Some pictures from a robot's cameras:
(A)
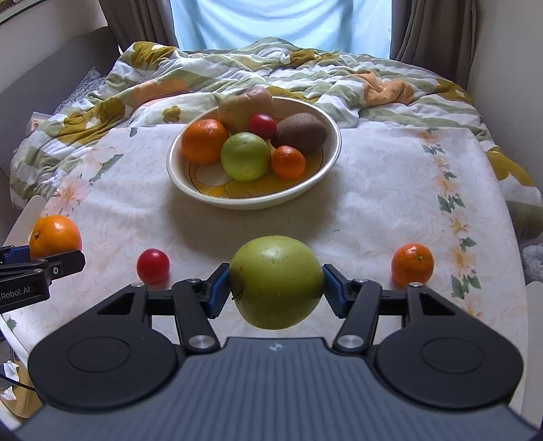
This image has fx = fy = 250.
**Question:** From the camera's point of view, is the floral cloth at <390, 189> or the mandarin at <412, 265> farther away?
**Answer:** The floral cloth

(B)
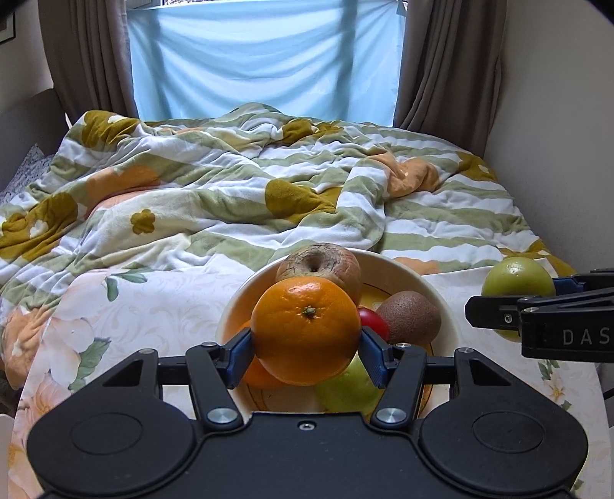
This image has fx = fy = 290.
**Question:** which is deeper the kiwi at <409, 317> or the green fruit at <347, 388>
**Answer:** The kiwi

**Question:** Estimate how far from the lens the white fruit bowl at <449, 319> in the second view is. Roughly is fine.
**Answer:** Approx. 22cm

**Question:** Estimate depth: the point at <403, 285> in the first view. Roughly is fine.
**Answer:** Approx. 18cm

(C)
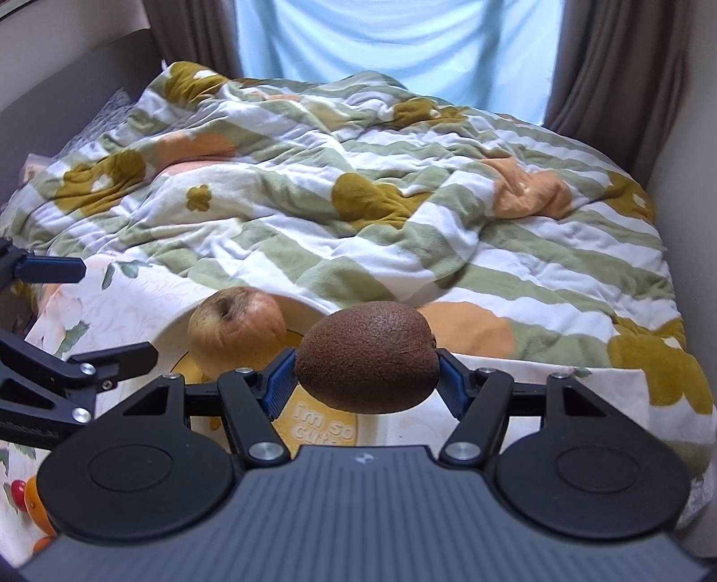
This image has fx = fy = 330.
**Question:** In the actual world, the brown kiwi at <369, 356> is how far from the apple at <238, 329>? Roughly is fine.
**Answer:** Approx. 12cm

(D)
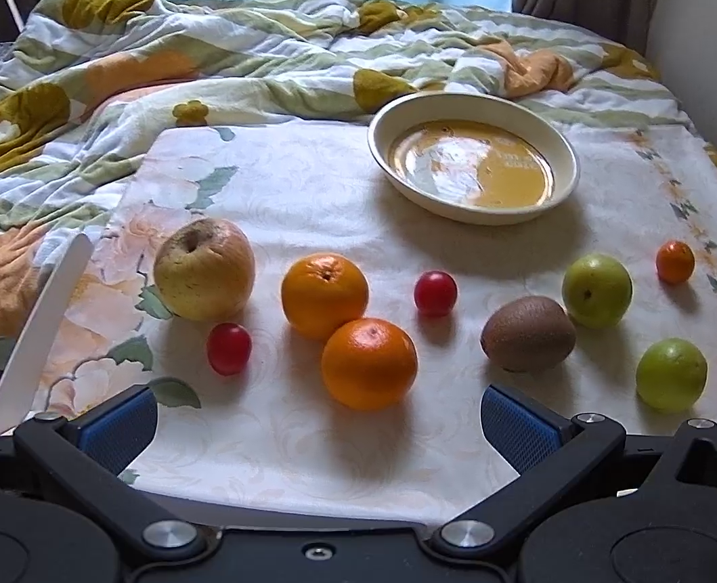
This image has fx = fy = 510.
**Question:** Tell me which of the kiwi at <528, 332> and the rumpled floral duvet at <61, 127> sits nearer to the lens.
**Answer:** The kiwi

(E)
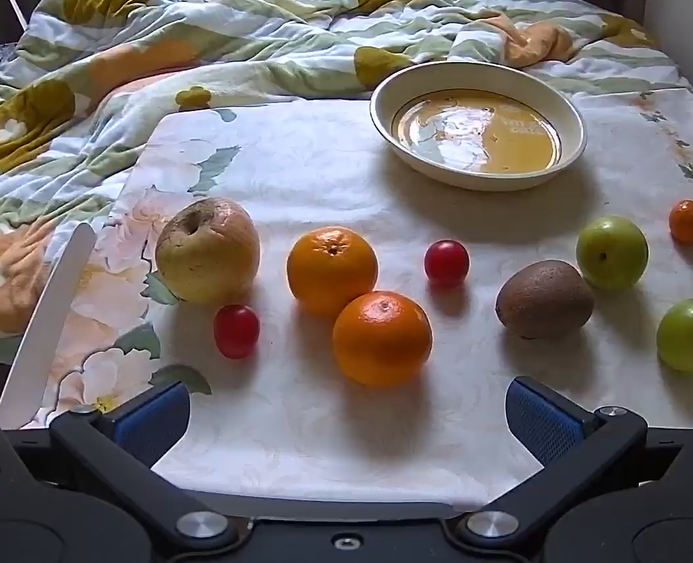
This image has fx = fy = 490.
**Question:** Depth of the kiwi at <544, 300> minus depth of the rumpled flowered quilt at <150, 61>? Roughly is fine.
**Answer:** Approx. -60cm

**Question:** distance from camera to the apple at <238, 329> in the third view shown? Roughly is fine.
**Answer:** Approx. 20cm

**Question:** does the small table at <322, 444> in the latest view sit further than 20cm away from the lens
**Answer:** Yes

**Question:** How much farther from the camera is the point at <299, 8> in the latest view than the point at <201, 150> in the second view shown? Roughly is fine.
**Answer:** 30cm

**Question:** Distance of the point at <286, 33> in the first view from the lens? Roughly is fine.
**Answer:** Approx. 121cm

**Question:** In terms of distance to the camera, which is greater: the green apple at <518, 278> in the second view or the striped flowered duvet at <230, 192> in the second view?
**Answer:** The striped flowered duvet

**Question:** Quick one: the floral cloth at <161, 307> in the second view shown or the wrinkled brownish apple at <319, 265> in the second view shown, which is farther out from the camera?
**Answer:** The floral cloth

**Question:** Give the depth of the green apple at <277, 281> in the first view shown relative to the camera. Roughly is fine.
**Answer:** Approx. 11cm

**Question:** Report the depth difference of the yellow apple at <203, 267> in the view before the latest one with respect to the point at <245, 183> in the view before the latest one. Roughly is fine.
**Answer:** Approx. -14cm

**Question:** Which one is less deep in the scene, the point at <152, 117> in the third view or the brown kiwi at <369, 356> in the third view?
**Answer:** The brown kiwi at <369, 356> in the third view

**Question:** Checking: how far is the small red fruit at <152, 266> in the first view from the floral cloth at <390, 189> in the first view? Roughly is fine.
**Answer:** Approx. 25cm

